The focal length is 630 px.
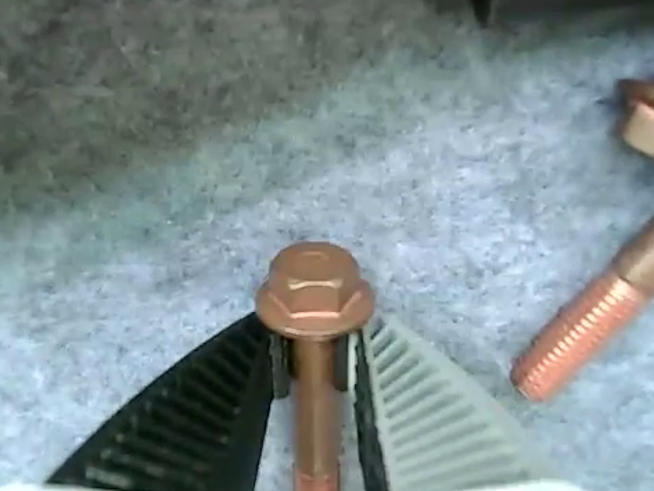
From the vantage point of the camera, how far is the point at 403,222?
0.344ft

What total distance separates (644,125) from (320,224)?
51mm

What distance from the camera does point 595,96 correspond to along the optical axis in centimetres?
9.5

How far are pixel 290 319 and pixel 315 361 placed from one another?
11mm

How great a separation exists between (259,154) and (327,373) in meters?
0.039

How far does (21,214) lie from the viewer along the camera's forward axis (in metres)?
0.105

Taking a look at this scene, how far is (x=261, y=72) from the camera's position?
9.4cm

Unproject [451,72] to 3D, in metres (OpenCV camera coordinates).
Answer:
(0.019, -0.026, 0.093)

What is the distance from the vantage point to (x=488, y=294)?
11.1 cm

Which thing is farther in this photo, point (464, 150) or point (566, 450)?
point (566, 450)

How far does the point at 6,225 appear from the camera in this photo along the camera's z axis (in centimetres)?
10.6

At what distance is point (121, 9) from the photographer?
90 mm

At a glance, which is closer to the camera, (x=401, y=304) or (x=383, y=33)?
(x=383, y=33)

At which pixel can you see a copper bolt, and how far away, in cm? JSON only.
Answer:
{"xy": [315, 296], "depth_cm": 10.0}

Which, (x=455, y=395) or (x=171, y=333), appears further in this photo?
(x=171, y=333)

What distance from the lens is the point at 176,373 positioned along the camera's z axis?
0.100 metres

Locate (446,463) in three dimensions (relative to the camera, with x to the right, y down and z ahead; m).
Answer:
(0.015, 0.028, 0.083)

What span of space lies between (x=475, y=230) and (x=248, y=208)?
3.8cm
